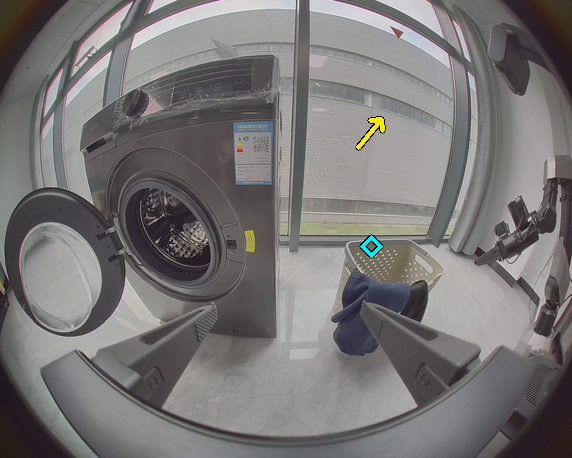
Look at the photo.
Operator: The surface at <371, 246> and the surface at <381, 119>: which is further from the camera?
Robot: the surface at <381, 119>
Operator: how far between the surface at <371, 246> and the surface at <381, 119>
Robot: 942 mm
